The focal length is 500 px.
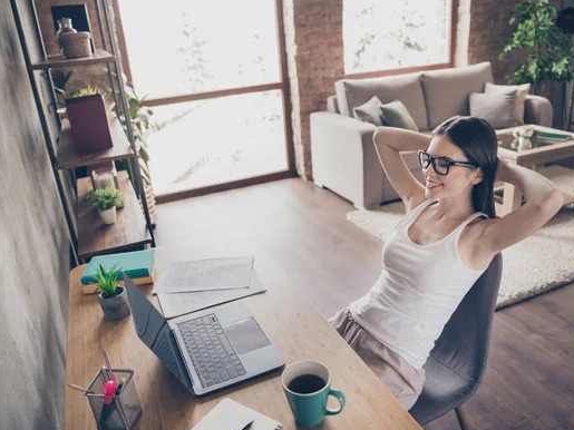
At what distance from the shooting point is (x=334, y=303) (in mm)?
2710

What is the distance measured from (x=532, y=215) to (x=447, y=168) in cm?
25

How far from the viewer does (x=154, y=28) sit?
3.98 m

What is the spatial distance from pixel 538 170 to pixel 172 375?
4.19 meters

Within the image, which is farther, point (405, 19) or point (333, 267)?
point (405, 19)

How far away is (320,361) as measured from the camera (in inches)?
44.7

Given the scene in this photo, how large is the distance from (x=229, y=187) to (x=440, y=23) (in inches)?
105

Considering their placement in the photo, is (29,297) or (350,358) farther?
(29,297)

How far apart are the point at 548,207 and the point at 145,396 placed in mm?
1093

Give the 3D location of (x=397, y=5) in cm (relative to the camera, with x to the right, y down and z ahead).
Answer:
(103, -196, 462)

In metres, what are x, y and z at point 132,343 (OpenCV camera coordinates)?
(-0.39, 0.32, 1.25)

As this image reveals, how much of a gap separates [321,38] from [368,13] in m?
0.59

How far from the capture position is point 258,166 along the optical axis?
4678 mm

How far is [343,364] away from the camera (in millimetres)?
1114

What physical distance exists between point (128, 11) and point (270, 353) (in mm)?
3513

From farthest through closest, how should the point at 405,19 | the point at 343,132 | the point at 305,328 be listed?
the point at 405,19
the point at 343,132
the point at 305,328

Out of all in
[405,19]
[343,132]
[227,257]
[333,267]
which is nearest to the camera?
[227,257]

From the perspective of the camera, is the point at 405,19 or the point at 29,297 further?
the point at 405,19

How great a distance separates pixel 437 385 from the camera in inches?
56.5

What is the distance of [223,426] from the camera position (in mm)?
968

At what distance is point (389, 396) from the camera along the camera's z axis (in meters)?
1.02

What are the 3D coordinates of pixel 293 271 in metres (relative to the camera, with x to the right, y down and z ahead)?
(0.04, 0.35, 3.07)

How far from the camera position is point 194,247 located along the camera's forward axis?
173 centimetres
